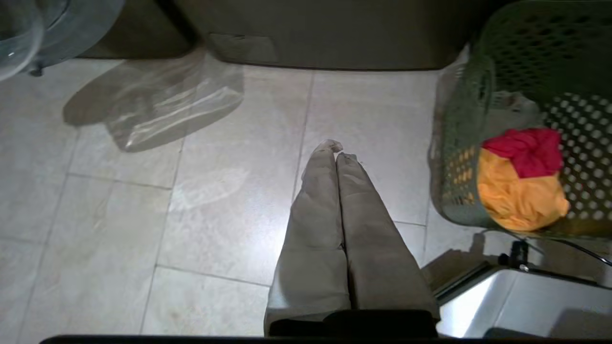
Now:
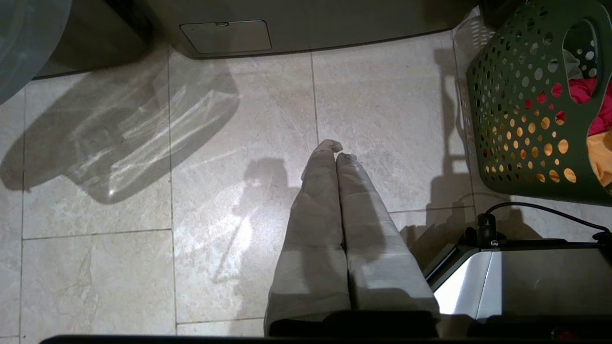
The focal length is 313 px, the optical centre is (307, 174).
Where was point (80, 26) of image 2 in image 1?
[140, 24]
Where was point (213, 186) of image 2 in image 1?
[210, 162]
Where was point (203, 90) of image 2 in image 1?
[220, 85]
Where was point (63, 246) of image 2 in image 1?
[92, 184]
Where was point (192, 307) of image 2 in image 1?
[171, 254]
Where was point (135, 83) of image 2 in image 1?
[173, 72]
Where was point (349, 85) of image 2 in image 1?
[339, 102]
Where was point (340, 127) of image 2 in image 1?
[323, 135]
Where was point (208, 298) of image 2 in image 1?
[185, 251]
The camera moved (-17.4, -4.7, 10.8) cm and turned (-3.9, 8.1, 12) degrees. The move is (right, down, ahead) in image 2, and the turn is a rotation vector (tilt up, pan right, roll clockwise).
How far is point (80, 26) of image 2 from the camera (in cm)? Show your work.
Match in image 1: (140, 24)
Lens distortion: small
Without the rotation = (140, 24) rotated by (3.9, -8.1, -12) degrees = (36, 29)
Shift in x = 36 - 80 = -44 px
Pixels from centre = 36 - 307 = -271 px
Depth = (focal length · move right - pixels from centre · move ahead) / shift = (313 · (-17.4) - (-271) · 10.8) / (-44) = (-5446.2 - (-2926.8)) / (-44) = -2519.4 / (-44) = 57.3 cm
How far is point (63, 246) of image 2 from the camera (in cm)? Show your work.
Match in image 1: (92, 184)
Lens distortion: small
Without the rotation = (92, 184) rotated by (3.9, -8.1, -12) degrees = (27, 217)
Shift in x = 27 - 63 = -36 px
Pixels from centre = 27 - 307 = -280 px
Depth = (focal length · move right - pixels from centre · move ahead) / shift = (313 · (-17.4) - (-280) · 10.8) / (-36) = (-5446.2 - (-3024)) / (-36) = -2422.2 / (-36) = 67.3 cm
